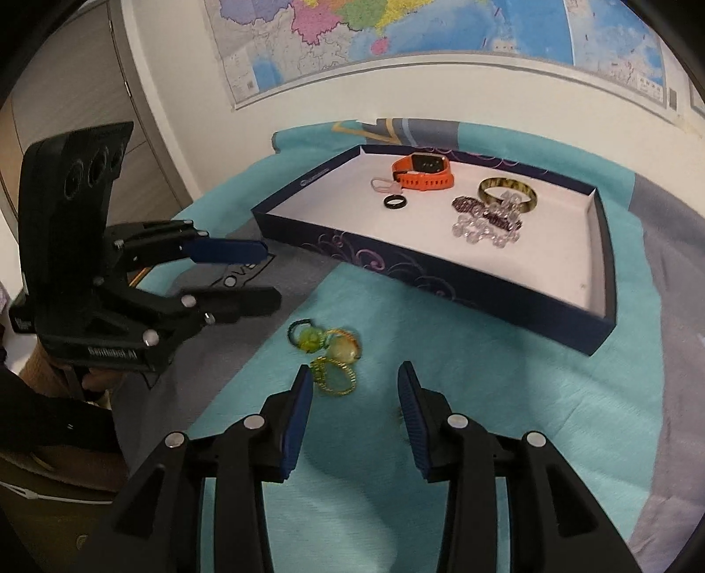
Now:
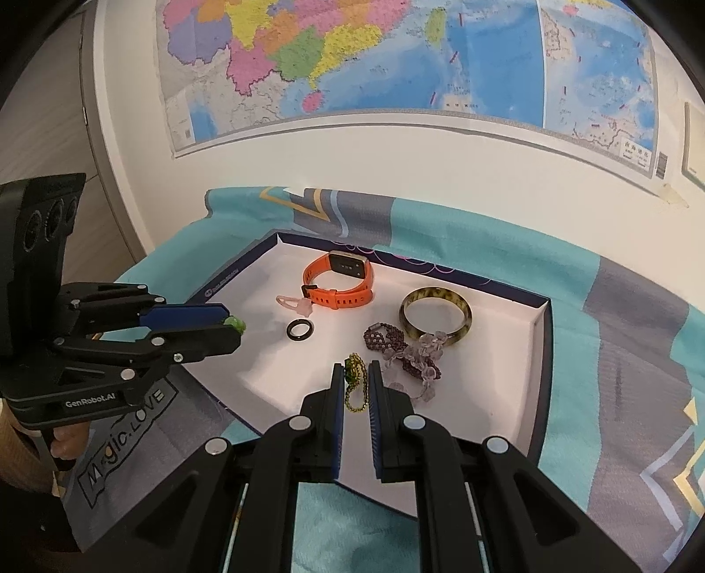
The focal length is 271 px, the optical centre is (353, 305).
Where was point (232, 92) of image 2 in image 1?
[299, 43]
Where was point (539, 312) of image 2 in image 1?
[590, 198]
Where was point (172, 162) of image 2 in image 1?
[231, 114]
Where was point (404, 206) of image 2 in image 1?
[468, 128]
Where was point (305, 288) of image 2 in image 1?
[396, 173]
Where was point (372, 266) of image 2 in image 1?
[450, 163]
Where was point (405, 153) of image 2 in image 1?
[466, 85]
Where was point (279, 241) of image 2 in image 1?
[361, 152]
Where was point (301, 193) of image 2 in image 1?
[373, 122]
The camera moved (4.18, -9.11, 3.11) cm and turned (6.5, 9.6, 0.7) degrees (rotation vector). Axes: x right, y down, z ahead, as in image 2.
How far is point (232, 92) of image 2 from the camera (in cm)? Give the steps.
Same point in image 1: (299, 43)
Lens distortion: too large to triangulate
Estimated depth ≈ 31.9 cm
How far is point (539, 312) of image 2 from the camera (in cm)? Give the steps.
Same point in image 1: (590, 198)
Lens distortion: too large to triangulate
Estimated depth ≈ 19.2 cm
